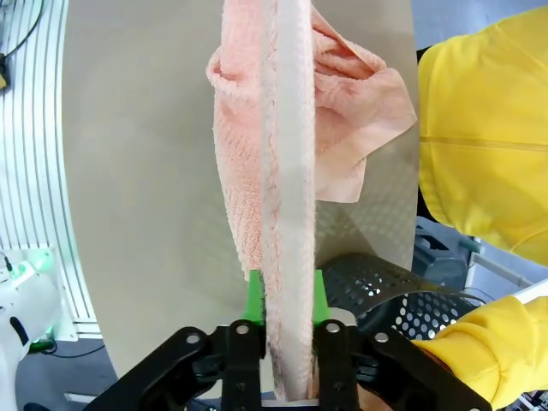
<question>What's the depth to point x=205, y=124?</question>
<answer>Roughly 43.6 centimeters.</answer>
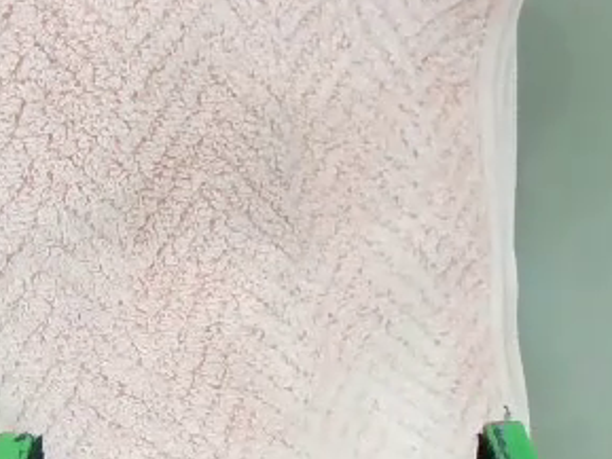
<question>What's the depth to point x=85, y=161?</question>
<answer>Roughly 19.5 centimeters.</answer>
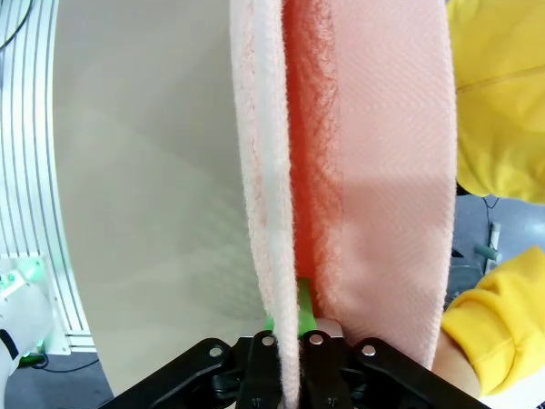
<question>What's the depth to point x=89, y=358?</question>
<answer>Roughly 142.1 centimeters.</answer>
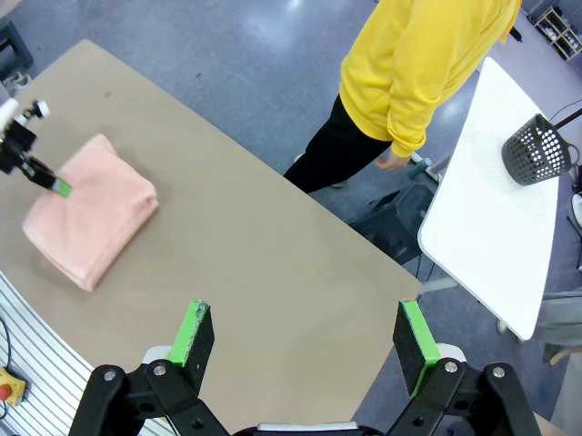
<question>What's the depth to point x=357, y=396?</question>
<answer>Roughly 66.9 centimeters.</answer>
